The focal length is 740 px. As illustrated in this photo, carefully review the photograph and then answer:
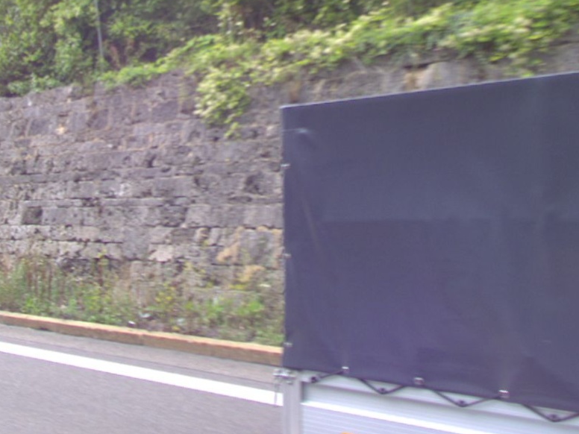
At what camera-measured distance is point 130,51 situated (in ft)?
42.5

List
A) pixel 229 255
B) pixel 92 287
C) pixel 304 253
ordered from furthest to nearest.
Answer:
pixel 92 287 → pixel 229 255 → pixel 304 253

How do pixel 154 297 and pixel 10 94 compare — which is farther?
pixel 10 94

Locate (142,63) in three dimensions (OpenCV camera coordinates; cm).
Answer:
(-229, -234, 1142)

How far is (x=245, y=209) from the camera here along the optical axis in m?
3.24

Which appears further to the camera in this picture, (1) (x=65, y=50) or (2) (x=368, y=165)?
(1) (x=65, y=50)

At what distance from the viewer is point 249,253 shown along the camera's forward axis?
324cm

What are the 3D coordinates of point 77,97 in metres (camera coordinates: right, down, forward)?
(-3.12, -1.72, 10.67)

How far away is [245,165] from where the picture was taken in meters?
3.26

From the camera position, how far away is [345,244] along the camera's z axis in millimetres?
2955

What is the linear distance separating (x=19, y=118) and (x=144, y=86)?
2794 mm

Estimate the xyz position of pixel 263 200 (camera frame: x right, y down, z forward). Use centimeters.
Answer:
(-11, -7, 317)

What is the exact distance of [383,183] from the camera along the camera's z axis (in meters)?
2.87

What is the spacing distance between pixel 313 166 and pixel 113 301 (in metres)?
6.65

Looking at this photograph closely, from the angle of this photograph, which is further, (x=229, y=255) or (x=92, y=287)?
(x=92, y=287)

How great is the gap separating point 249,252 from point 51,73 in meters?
9.94

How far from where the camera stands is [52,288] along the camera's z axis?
377 inches

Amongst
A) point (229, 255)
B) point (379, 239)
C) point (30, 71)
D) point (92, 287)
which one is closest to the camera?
point (379, 239)

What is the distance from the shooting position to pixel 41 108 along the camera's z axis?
11.1 metres

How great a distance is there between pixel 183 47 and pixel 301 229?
8.13 meters

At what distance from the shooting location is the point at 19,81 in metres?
12.2

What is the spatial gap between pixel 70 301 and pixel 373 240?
7057 mm

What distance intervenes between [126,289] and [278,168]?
21.1ft
